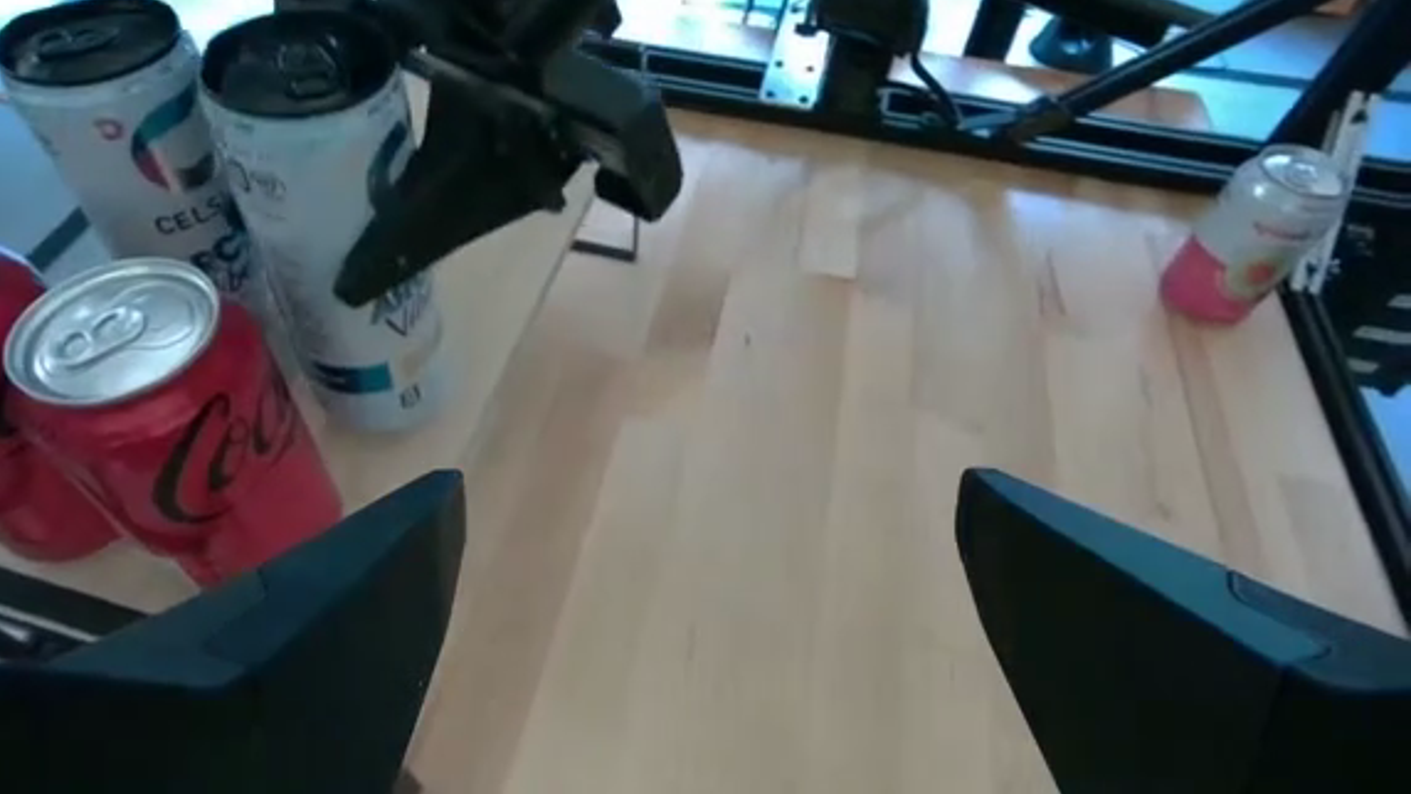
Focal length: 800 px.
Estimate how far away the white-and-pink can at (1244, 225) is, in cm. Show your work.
Real size ≈ 6.5 cm
Opposite edges: (1218, 202), (1291, 269)
Size in pixels = √((1291 − 1218)² + (269 − 202)²) = 99 px
Distance = focal length × real size / size in pixels = 800 × 6.5 / 99 = 52.5 cm
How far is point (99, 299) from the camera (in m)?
0.226
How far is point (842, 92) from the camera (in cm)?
72.9
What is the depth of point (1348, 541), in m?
0.490
